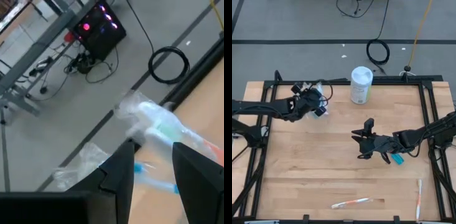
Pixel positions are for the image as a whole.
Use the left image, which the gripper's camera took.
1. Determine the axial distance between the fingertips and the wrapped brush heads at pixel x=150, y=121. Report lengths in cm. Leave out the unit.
2
